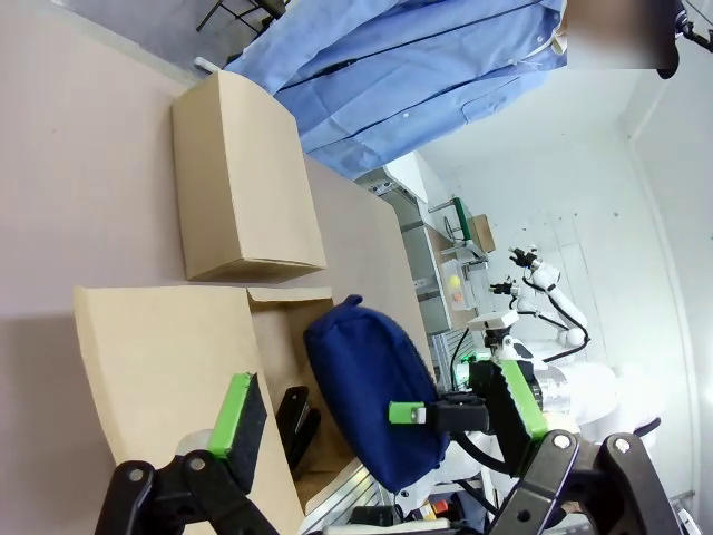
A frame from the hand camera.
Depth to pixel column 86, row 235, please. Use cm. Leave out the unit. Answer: 32.1
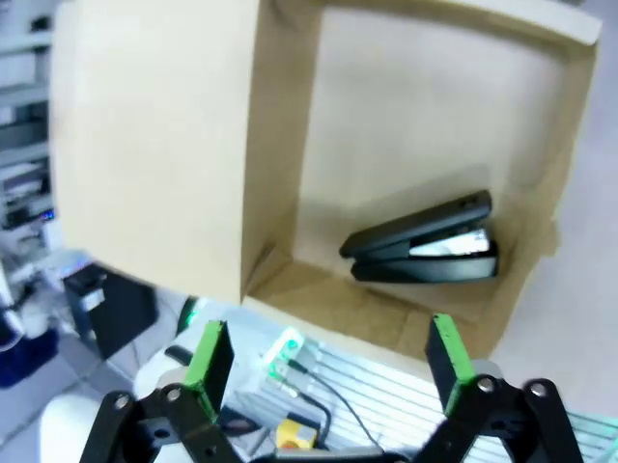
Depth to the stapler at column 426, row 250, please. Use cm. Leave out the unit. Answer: 24.8
